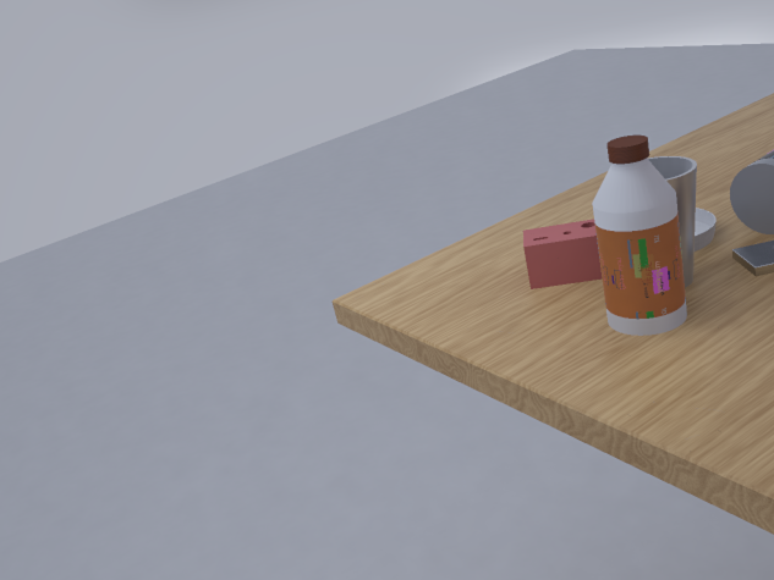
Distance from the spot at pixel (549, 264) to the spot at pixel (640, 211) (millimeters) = 162
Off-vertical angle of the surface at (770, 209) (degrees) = 0
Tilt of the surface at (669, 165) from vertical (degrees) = 6
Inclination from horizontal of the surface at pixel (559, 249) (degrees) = 90
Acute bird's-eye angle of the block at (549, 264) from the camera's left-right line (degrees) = 8
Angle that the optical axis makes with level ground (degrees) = 23
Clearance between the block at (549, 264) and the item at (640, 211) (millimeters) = 58
